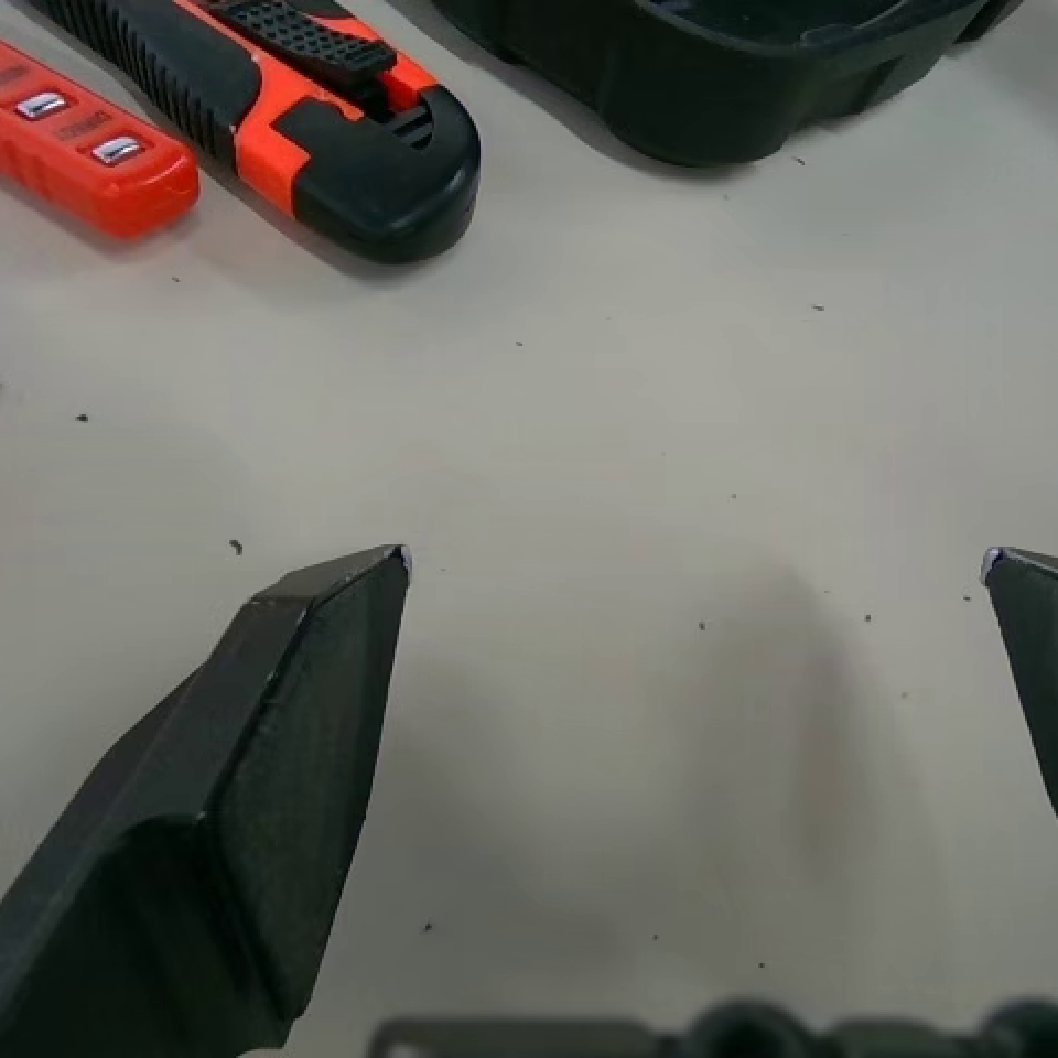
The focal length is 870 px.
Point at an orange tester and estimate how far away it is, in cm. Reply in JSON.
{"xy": [16, 115], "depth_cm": 12.7}
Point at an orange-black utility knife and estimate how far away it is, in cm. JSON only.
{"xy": [285, 89], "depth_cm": 14.3}
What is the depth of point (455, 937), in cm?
9.4
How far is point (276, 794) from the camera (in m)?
0.065
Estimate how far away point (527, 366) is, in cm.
14.3
